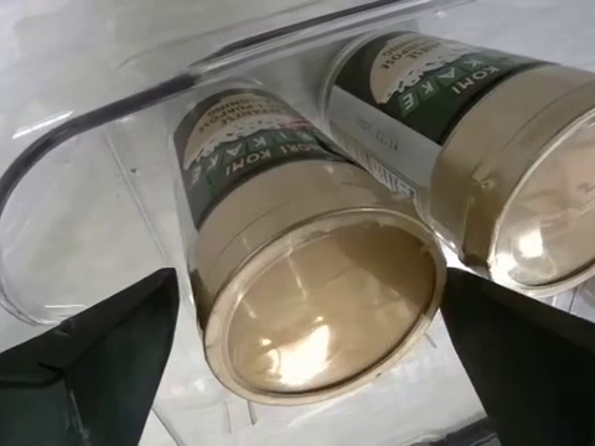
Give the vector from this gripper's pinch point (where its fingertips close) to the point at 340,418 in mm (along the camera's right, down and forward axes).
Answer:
(31, 150, 239)

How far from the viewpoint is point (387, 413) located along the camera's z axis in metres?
0.37

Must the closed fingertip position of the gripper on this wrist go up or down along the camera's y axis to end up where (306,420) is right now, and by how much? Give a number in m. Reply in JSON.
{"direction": "down", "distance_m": 0.145}

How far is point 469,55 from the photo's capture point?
0.12m

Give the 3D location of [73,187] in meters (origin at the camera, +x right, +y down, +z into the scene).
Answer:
(-0.097, -0.015, 0.170)

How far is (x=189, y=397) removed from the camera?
0.883 ft

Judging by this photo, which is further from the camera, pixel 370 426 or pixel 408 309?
pixel 370 426

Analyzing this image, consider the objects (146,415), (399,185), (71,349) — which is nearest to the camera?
(71,349)

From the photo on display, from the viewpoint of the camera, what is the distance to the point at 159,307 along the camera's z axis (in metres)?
0.09

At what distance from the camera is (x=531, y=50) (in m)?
0.21

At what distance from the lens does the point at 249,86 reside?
169 mm

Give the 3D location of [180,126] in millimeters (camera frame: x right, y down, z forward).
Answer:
(-47, -39, 160)

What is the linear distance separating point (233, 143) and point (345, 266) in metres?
0.05

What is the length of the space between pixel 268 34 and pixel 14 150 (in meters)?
0.11

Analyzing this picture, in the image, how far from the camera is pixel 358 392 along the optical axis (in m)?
0.34

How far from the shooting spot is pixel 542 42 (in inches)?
8.44

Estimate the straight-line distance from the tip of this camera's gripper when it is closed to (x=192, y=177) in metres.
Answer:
0.05

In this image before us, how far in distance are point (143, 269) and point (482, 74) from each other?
0.17m

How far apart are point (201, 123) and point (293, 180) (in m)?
0.06

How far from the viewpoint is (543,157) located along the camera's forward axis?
0.09 m

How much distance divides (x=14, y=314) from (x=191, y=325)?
3.55 inches

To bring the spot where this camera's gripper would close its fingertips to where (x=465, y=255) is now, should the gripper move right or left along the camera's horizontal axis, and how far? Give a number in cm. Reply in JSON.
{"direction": "right", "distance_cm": 3.6}

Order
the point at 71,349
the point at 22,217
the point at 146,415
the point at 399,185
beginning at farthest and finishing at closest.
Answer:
the point at 22,217
the point at 399,185
the point at 146,415
the point at 71,349

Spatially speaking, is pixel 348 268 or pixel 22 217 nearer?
pixel 348 268

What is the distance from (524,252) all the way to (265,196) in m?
0.07

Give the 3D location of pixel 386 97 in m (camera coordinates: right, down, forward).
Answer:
(0.029, -0.041, 0.132)
